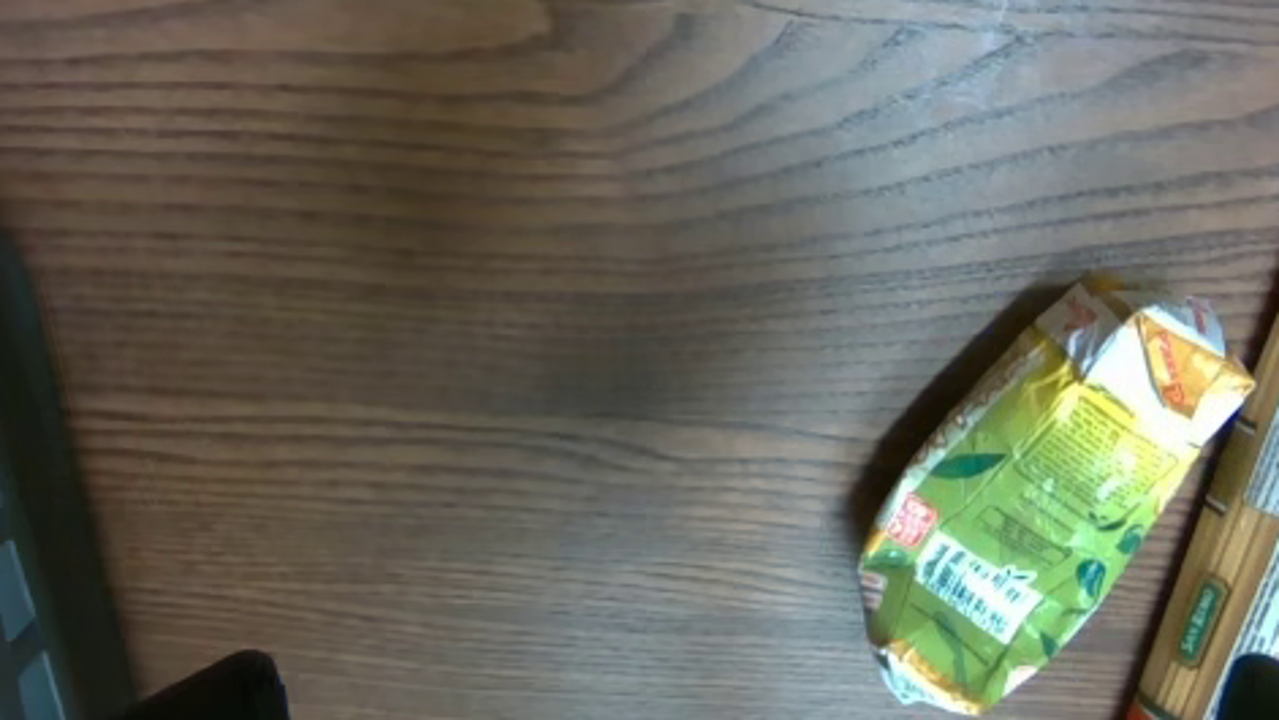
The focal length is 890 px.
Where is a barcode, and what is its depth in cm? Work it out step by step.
Position in the image: (989, 593)
Edge pixels: (930, 546), (1024, 615)
Size in pixels = sqrt((1024 - 930)^2 + (615 - 546)^2) = 117 px
Real size ≈ 3.5 cm
Depth = focal length * real size / size in pixels = 890 * 3.5 / 117 = 26.6 cm
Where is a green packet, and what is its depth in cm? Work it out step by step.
Position in the image: (1044, 474)
Edge pixels: (893, 691), (1172, 296)
Size in pixels = sqrt((1172 - 893)^2 + (691 - 296)^2) = 484 px
Real size ≈ 13.8 cm
Depth = focal length * real size / size in pixels = 890 * 13.8 / 484 = 25.4 cm
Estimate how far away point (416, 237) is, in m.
0.268
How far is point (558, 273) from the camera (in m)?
0.272
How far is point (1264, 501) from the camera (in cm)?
27.1
